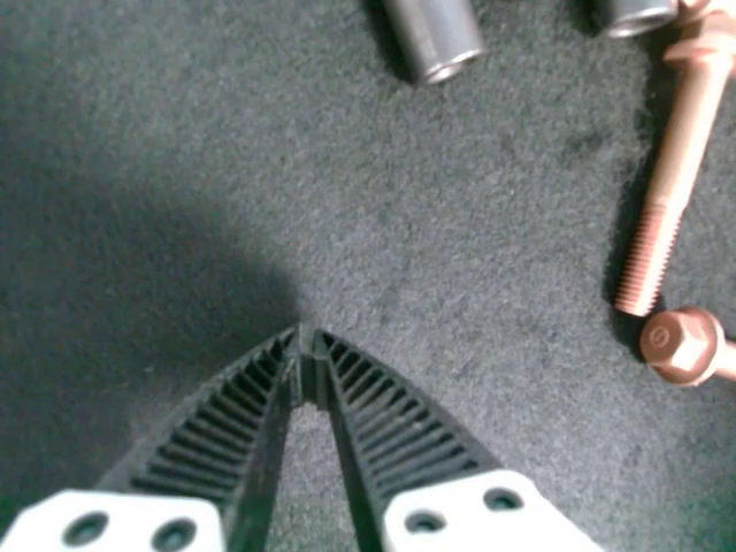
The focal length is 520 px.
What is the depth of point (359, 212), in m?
0.14
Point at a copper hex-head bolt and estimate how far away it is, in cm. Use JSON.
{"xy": [683, 344], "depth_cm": 13.2}
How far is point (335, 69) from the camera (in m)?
0.14
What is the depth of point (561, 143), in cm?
14.3
